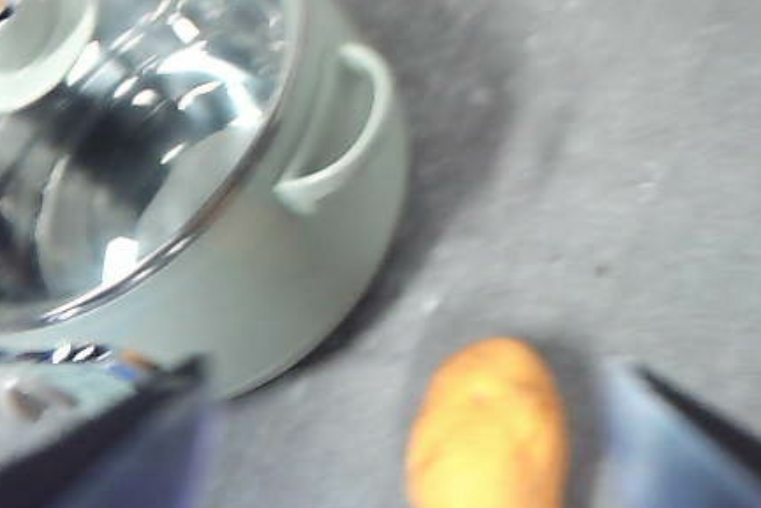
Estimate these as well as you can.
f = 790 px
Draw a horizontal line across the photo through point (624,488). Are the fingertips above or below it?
above
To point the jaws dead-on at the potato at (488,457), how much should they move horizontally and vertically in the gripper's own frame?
right by 1.2 inches; down by 4.9 inches
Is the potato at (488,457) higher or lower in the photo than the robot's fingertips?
lower
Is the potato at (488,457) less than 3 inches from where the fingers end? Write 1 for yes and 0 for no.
0
